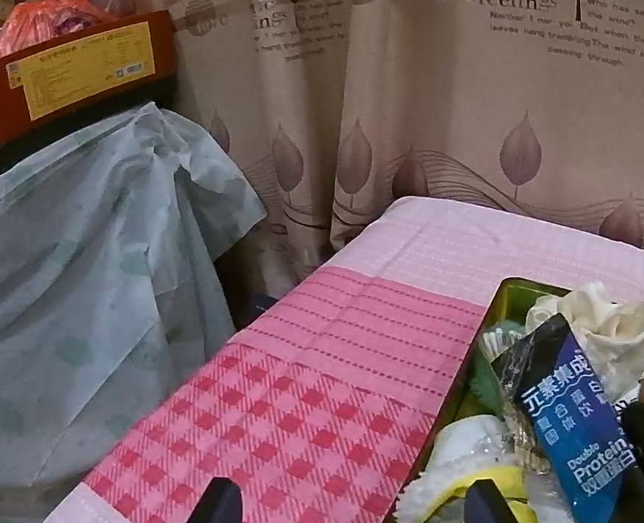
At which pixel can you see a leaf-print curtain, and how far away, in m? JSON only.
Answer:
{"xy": [507, 112], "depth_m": 0.480}

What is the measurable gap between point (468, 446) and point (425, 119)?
0.446 m

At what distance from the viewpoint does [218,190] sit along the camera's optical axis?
30.34 inches

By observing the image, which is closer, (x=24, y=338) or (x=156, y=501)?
(x=156, y=501)

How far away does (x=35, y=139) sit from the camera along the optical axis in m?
0.542

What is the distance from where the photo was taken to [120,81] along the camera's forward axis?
63.6cm

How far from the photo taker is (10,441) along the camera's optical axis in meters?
0.508

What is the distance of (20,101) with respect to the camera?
505 millimetres

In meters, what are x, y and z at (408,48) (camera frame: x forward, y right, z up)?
(0.500, 0.098, 0.264)

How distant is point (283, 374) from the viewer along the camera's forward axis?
1.022 ft

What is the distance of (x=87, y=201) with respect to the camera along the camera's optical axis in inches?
24.19

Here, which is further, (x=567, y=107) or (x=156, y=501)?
(x=567, y=107)

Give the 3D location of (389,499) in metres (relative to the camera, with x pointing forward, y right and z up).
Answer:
(0.214, 0.036, -0.125)

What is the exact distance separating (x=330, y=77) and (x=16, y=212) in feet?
1.480

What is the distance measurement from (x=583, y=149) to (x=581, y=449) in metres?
0.398

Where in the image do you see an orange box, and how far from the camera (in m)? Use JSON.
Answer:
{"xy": [79, 65], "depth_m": 0.564}

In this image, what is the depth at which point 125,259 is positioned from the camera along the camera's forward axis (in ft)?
2.129

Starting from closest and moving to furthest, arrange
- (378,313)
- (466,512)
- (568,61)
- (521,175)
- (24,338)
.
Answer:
(466,512), (378,313), (568,61), (521,175), (24,338)

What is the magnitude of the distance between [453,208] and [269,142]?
24.8 centimetres
